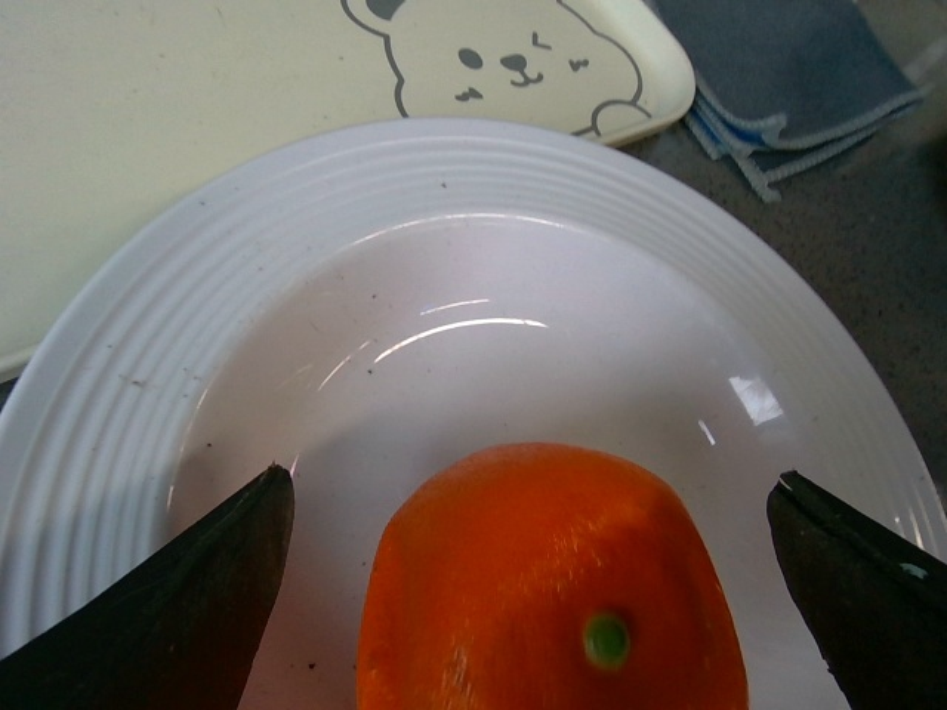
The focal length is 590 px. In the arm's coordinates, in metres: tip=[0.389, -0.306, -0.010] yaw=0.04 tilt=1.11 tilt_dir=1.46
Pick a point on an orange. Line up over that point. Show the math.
Orange: pixel (543, 577)
Spot straight below the gripper: (524, 487)
Gap right in the image ≈ -0.002 m
Gap up in the image ≈ -0.017 m
Image right, in the arm's axes = (cos(yaw), sin(yaw)) = (cos(0.04), sin(0.04)) = (0.999, 0.040)
Image up, in the arm's axes = (-sin(yaw), cos(yaw)) = (-0.040, 0.999)
Move = gap right * image right + gap up * image up = -0.002 * (0.999, 0.040) + (-0.017) * (-0.040, 0.999) = (-0.001, -0.017) m
Target = tip + move = (0.389, -0.306) + (-0.001, -0.017) = (0.388, -0.323) m
Length of the move = sqrt((-0.001)^2 + (-0.017)^2) = 0.017 m
Lined up before moving (within 0.02 m)? 0.017 < 0.02, so yes
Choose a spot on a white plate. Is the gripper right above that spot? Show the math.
White plate: pixel (389, 299)
Spot straight below the gripper: (524, 487)
Gap right in the image ≈ -0.023 m
Gap up in the image ≈ 0.058 m
Image right, in the arm's axes = (cos(yaw), sin(yaw)) = (cos(0.04), sin(0.04)) = (0.999, 0.040)
Image up, in the arm's axes = (-sin(yaw), cos(yaw)) = (-0.040, 0.999)
Move = gap right * image right + gap up * image up = -0.023 * (0.999, 0.040) + 0.058 * (-0.040, 0.999) = (-0.025, 0.057) m
Target = tip + move = (0.389, -0.306) + (-0.025, 0.057) = (0.364, -0.249) m
Length of the move = sqrt((-0.025)^2 + 0.057^2) = 0.062 m
Lined up (within 0.02 m)? 0.062 >= 0.02, so no
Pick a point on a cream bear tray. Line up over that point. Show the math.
Cream bear tray: pixel (136, 99)
Spot straight below the gripper: (524, 487)
Gap right in the image ≈ -0.102 m
Gap up in the image ≈ 0.121 m
Image right, in the arm's axes = (cos(yaw), sin(yaw)) = (cos(0.04), sin(0.04)) = (0.999, 0.040)
Image up, in the arm's axes = (-sin(yaw), cos(yaw)) = (-0.040, 0.999)
Move = gap right * image right + gap up * image up = -0.102 * (0.999, 0.040) + 0.121 * (-0.040, 0.999) = (-0.107, 0.117) m
Target = tip + move = (0.389, -0.306) + (-0.107, 0.117) = (0.282, -0.189) m
Length of the move = sqrt((-0.107)^2 + 0.117^2) = 0.159 m
Lined up before moving (within 0.02 m)? 0.159 >= 0.02, so no
